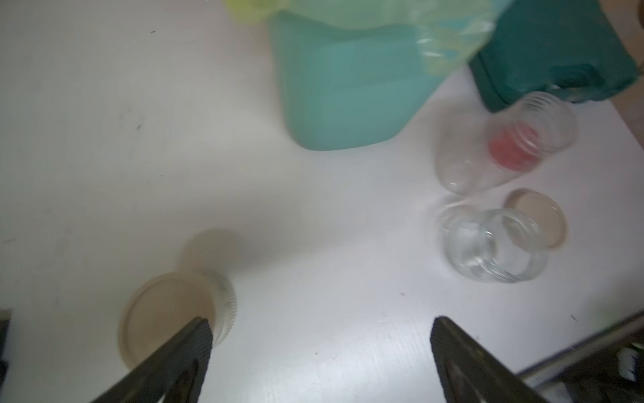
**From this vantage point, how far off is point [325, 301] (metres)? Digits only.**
0.276

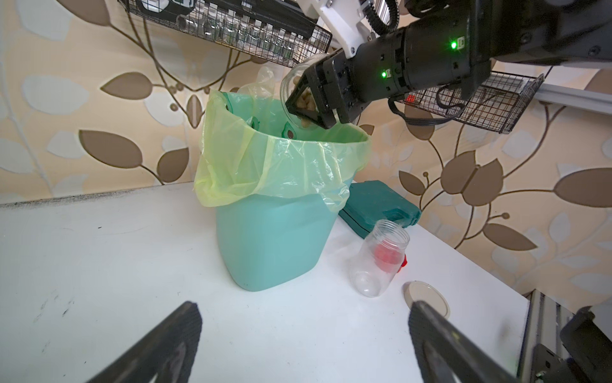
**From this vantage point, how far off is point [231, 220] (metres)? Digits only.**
0.308

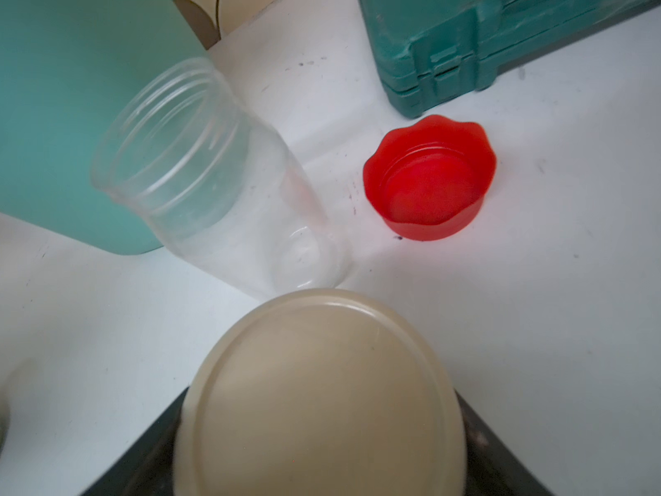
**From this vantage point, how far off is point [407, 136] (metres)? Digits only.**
0.186

